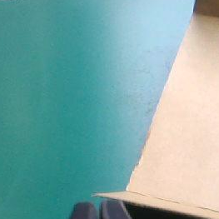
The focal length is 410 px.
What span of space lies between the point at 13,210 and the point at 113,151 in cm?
10.3

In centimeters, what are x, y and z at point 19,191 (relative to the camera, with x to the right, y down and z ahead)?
(-7.7, 7.1, 34.7)

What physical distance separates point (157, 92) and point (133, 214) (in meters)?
0.16

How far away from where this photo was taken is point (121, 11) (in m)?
0.61

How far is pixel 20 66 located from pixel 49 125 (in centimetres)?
13.5

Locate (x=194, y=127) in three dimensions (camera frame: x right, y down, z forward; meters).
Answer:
(0.072, 0.016, 0.353)

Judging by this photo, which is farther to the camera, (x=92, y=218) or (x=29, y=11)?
(x=29, y=11)

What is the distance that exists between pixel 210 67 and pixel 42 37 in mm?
255

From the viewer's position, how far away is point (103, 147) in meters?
0.38

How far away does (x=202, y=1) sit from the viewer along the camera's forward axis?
462 millimetres

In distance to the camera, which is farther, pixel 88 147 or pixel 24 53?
pixel 24 53

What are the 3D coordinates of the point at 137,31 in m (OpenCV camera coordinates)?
(0.038, -0.105, 0.560)

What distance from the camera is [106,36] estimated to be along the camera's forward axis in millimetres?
556

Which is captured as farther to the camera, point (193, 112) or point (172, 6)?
point (172, 6)

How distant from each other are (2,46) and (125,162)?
293 mm

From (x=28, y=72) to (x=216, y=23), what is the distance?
0.23 metres

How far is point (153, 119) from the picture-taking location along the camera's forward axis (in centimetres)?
38.5

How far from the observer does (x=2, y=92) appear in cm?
47.3

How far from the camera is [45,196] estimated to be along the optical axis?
341 millimetres

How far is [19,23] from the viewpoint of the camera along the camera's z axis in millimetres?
617

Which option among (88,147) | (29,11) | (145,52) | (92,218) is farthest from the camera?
(29,11)

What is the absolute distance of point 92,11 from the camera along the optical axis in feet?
2.05

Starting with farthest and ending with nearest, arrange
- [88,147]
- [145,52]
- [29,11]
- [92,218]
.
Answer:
1. [29,11]
2. [145,52]
3. [88,147]
4. [92,218]
